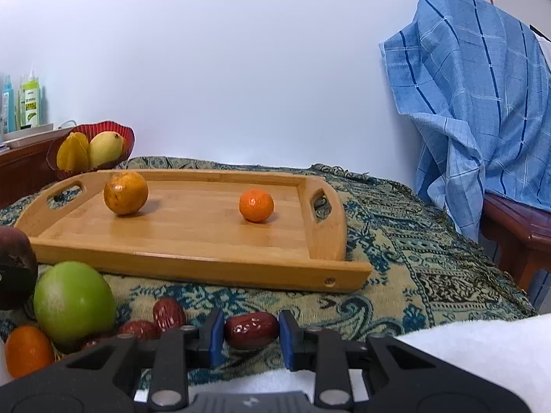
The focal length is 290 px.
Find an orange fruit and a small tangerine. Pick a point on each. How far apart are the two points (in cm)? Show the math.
Orange fruit: pixel (28, 349), depth ≈ 12.4 cm
Small tangerine: pixel (256, 205), depth ≈ 29.4 cm
Gap across the image ≈ 17.1 cm
Depth gap = 29.4 - 12.4 = 17.0 cm
Total distance = sqrt(gap across the image^2 + depth gap^2) = sqrt(17.1^2 + 17.0^2) = 24.1 cm
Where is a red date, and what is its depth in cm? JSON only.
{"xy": [251, 330], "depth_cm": 12.8}
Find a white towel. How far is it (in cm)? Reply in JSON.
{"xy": [468, 347], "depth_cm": 14.5}
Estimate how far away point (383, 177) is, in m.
0.742
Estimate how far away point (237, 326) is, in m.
0.130
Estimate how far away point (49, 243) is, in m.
0.216
